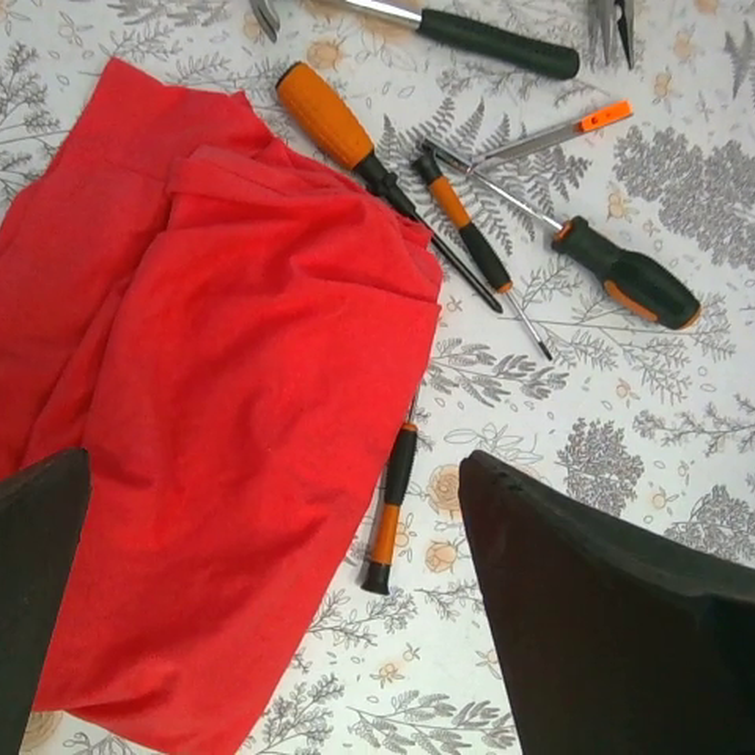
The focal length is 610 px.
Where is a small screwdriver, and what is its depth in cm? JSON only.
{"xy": [634, 279], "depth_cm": 35.7}
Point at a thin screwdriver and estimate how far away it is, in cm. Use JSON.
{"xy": [488, 260], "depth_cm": 35.9}
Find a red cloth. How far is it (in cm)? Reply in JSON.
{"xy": [194, 307], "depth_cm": 29.8}
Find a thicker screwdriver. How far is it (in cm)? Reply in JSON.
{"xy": [305, 93], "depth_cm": 33.5}
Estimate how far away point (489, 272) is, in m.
0.360
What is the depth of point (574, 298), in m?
0.380
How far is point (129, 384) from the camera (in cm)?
29.5
